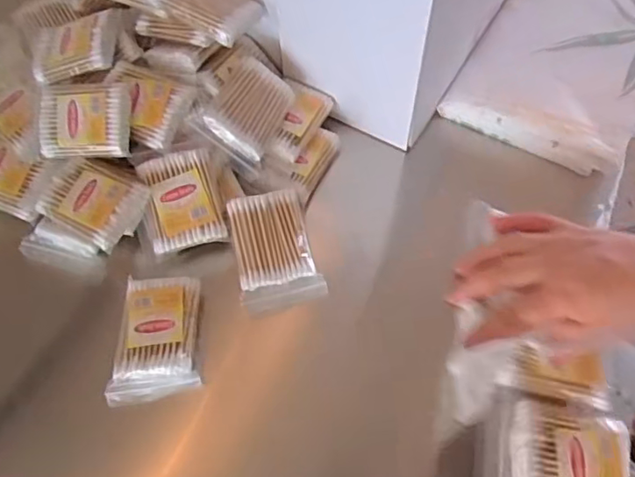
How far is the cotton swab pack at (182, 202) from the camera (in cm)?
42.4
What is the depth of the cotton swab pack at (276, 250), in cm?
42.3
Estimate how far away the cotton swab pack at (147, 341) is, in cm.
39.6
